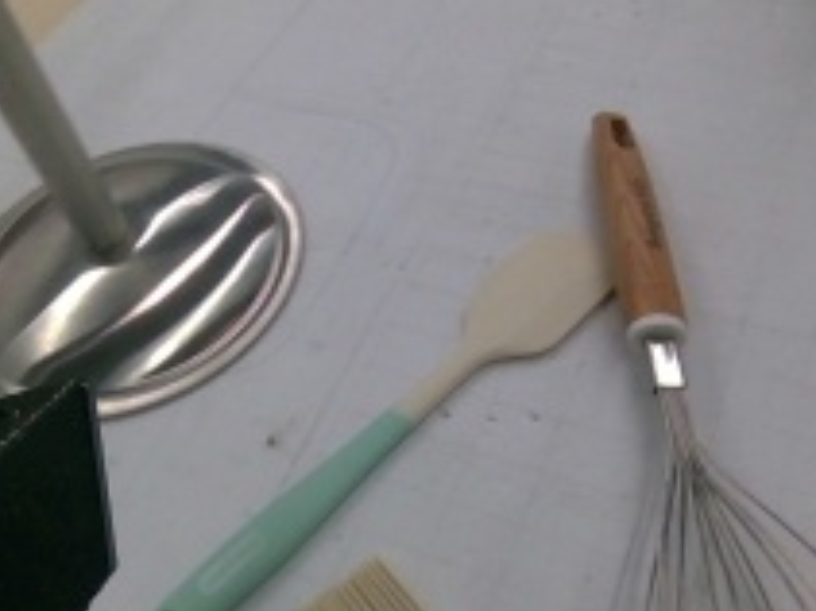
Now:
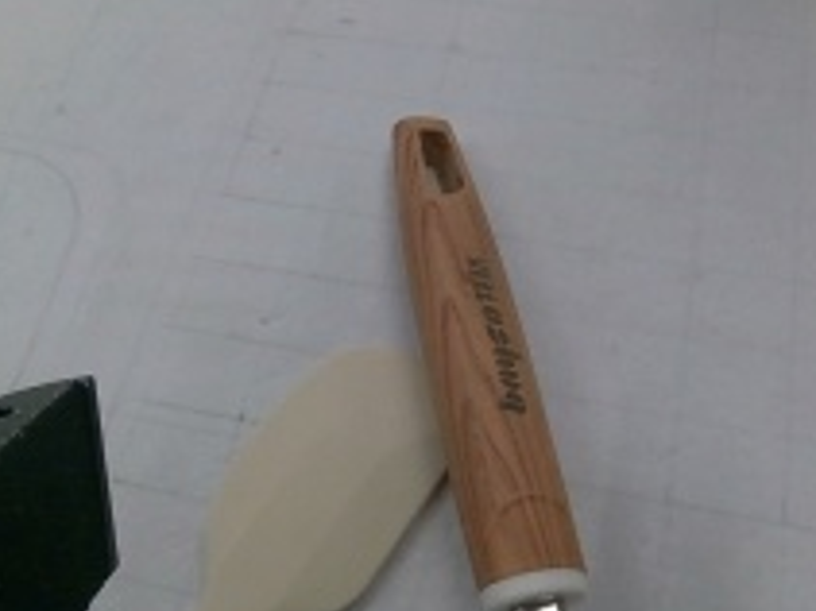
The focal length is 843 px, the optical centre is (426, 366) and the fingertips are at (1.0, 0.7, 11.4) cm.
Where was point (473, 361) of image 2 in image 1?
[634, 222]
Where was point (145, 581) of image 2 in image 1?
[425, 333]
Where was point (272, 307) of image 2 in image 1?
[510, 208]
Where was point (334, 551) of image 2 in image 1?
[540, 324]
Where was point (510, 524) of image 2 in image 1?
[648, 293]
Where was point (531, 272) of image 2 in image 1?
[671, 201]
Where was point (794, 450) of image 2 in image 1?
out of view
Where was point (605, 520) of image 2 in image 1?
[703, 326]
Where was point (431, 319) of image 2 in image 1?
[609, 206]
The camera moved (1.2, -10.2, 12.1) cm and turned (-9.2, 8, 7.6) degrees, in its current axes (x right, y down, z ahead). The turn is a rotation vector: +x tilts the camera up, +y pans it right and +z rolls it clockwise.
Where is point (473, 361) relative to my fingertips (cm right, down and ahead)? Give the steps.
Match in image 1: (634, 222)
Lens distortion: small
Without the rotation = (634, 222) rotated by (9.2, -8, -7.6) degrees = (489, 63)
Disparity in y = 63 - 361 = -298 px
Pixels from centre = 63 - 366 = -303 px
Depth = (focal length · move down - pixels from centre · move ahead) / disparity = (843 · (-10.2) - (-303) · 12.1) / (-298) = (-8598.6 - (-3666.3)) / (-298) = -4932.3 / (-298) = 16.6 cm
Right of the camera = (x - centre x) · depth / focal length = (473 - 426) · 16.6 / 843 = 0.9 cm
Down from the camera = (y - centre y) · depth / focal length = (361 - 366) · 16.6 / 843 = -0.1 cm
From the fingertips = (right, down, depth) - fingertips = (0.9, -0.1, 16.6) - (1.0, 0.7, 11.4) = (-0.1, -0.8, 5.2) cm
Would closing now pinch that exact spot? no
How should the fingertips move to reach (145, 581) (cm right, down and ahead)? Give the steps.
Match in image 1: (425, 333)
Lens distortion: small
Without the rotation = (425, 333) rotated by (9.2, -8, -7.6) degrees = (292, 203)
Disparity in y = 203 - 581 = -378 px
Pixels from centre = 203 - 366 = -163 px
Depth = (focal length · move down - pixels from centre · move ahead) / disparity = (843 · (-10.2) - (-163) · 12.1) / (-378) = (-8598.6 - (-1972.3)) / (-378) = -6626.3 / (-378) = 17.5 cm
Right of the camera = (x - centre x) · depth / focal length = (145 - 426) · 17.5 / 843 = -5.8 cm
Down from the camera = (y - centre y) · depth / focal length = (581 - 366) · 17.5 / 843 = 4.5 cm
From the fingertips = (right, down, depth) - fingertips = (-5.8, 4.5, 17.5) - (1.0, 0.7, 11.4) = (-6.8, 3.8, 6.1) cm
Would closing now pinch that exact spot? no
